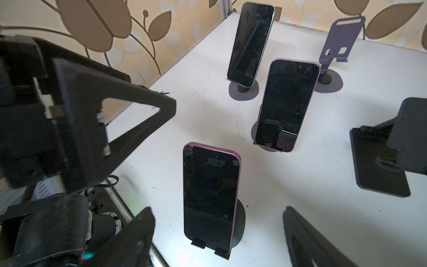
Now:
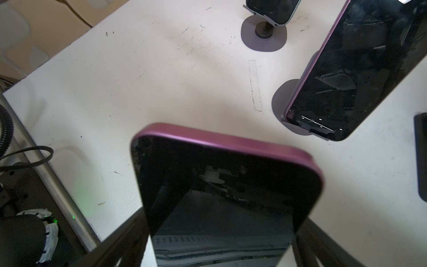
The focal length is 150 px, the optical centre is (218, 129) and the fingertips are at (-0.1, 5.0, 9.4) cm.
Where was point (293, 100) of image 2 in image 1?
[256, 130]
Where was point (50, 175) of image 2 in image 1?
[114, 193]
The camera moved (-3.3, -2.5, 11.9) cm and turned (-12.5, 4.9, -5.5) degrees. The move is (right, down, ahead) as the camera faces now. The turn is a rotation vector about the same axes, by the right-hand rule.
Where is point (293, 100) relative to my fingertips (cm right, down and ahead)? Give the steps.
Same point in image 1: (256, 130)
Lens distortion: small
Corrected for the turn = (256, 130) rotated by (12.5, -4.9, 5.5) degrees = (245, 100)
Disparity in x = 245 - 293 = -48 px
Pixels from centre = 245 - 218 = 27 px
Depth = (focal length * move right - pixels from centre * move ahead) / disparity = (150 * (-3.3) - 27 * 11.9) / (-48) = (-495 - 321.3) / (-48) = -816.3 / (-48) = 17.0 cm
Right of the camera ≈ 8.4 cm
Down from the camera ≈ -3.0 cm
Offset = (right, down, depth) - fingertips = (8.4, -3.0, 17.0) - (-0.1, 5.0, 9.4) = (8.5, -8.0, 7.6) cm
Is that point where the fingertips would close? no
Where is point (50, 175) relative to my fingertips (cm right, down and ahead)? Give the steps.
Same point in image 1: (114, 193)
Lens distortion: small
Corrected for the turn = (114, 193) rotated by (12.5, -4.9, 5.5) degrees = (97, 149)
Disparity in x = 97 - 50 = 47 px
Pixels from centre = 97 - 218 = -121 px
Depth = (focal length * move right - pixels from centre * move ahead) / disparity = (150 * (-3.3) - (-121) * 11.9) / 47 = (-495 - (-1439.9)) / 47 = 944.9 / 47 = 20.1 cm
Right of the camera ≈ -22.7 cm
Down from the camera ≈ 5.9 cm
Offset = (right, down, depth) - fingertips = (-22.7, 5.9, 20.1) - (-0.1, 5.0, 9.4) = (-22.6, 0.9, 10.7) cm
Is that point where the fingertips would close? no
